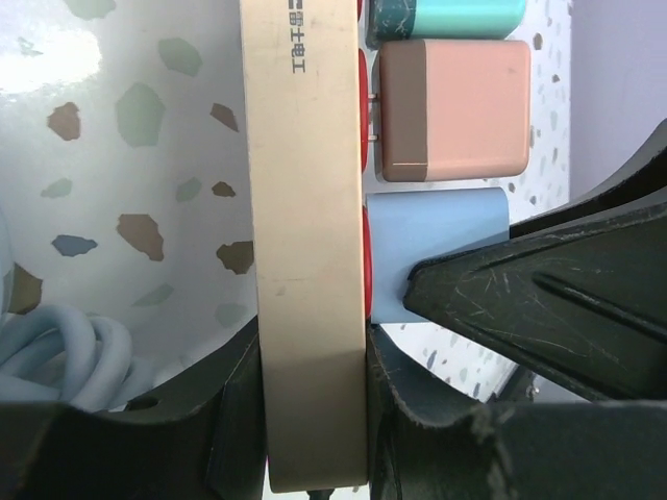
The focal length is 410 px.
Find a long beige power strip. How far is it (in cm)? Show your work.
Location: (299, 42)
Opposite edges: (255, 246), (362, 242)
Size in the image = √((362 - 255)² + (246 - 242)²) = 107 px
Physical size ≈ 2.6 cm
Distance = focal length · physical size / size in the image = 410 · 2.6 / 107 = 10.0 cm
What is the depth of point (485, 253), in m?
0.114
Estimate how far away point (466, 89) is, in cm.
11.5
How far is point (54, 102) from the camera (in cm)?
11.8
